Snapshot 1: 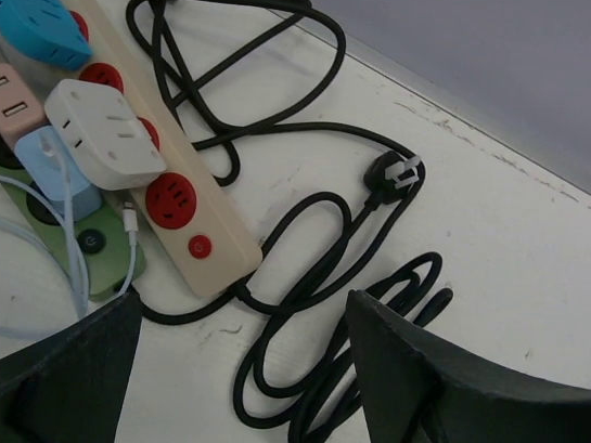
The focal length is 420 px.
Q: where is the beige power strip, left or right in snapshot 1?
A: Left.
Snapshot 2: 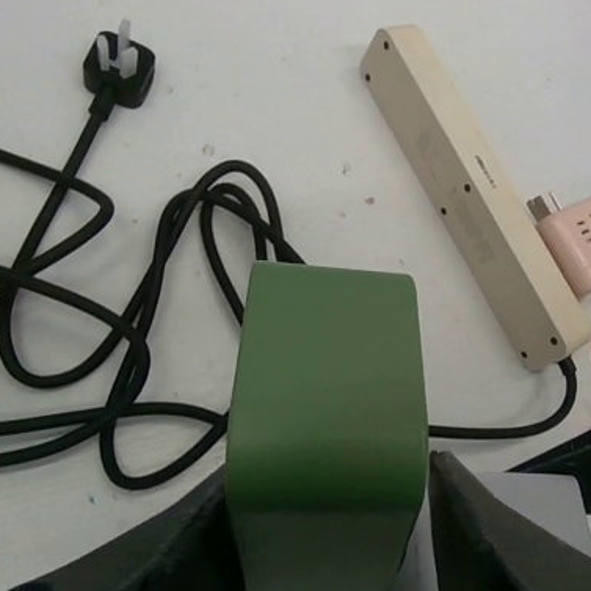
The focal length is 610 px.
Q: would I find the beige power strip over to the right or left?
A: Right.
